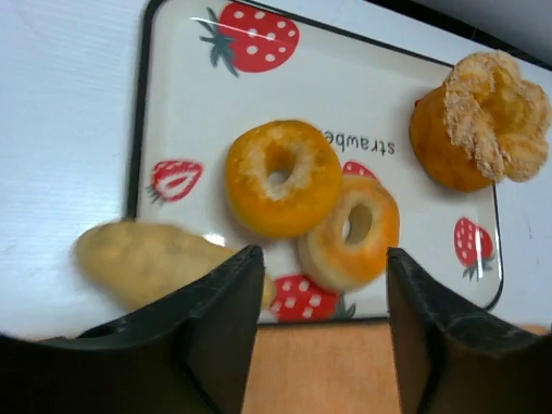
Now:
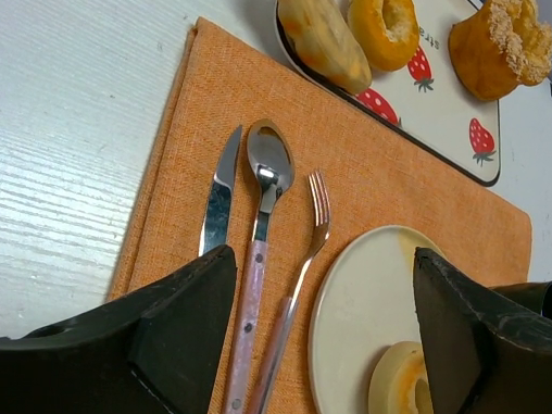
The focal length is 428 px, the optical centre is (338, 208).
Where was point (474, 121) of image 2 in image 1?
[461, 222]
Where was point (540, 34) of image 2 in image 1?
[527, 106]
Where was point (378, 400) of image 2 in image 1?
out of view
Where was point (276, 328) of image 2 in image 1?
out of view
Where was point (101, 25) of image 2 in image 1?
out of view
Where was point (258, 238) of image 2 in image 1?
out of view
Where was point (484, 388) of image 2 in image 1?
on the gripper
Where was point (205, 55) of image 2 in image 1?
hidden
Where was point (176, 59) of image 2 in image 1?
out of view
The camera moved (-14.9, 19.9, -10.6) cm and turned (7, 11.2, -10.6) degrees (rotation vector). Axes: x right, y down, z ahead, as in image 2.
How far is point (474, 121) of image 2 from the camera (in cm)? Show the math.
Same point in image 1: (461, 222)
Lens distortion: small
With the camera's turn undone = (461, 222) rotated by (-7, -11.2, 10.6) degrees = (366, 288)
Parallax in y = 288 - 121 = 167 px
Pixels from centre = 288 - 208 = 80 px
Depth = (focal length * move down - pixels from centre * move ahead) / parallax = (428 * 19.9 - 80 * (-10.6)) / 167 = (8517.2 - (-848)) / 167 = 9365.2 / 167 = 56.1 cm
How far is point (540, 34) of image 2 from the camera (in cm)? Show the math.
Same point in image 1: (527, 106)
Lens distortion: small
With the camera's turn undone = (527, 106) rotated by (-7, -11.2, 10.6) degrees = (441, 191)
Parallax in y = 191 - 34 = 157 px
Pixels from centre = 191 - 208 = -17 px
Depth = (focal length * move down - pixels from centre * move ahead) / parallax = (428 * 19.9 - (-17) * (-10.6)) / 157 = (8517.2 - 180.2) / 157 = 8337 / 157 = 53.1 cm
